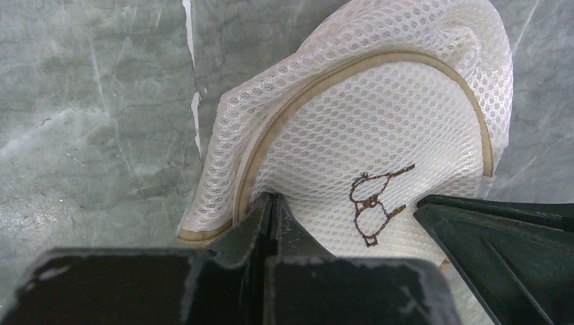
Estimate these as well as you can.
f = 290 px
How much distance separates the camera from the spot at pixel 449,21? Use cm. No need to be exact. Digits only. 14
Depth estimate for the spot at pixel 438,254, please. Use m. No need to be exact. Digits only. 0.20
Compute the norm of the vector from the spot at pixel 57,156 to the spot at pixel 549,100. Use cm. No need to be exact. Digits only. 30
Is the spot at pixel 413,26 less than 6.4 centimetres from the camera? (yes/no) no
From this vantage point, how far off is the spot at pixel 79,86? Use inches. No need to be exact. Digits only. 4
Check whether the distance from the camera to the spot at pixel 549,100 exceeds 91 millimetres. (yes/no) yes
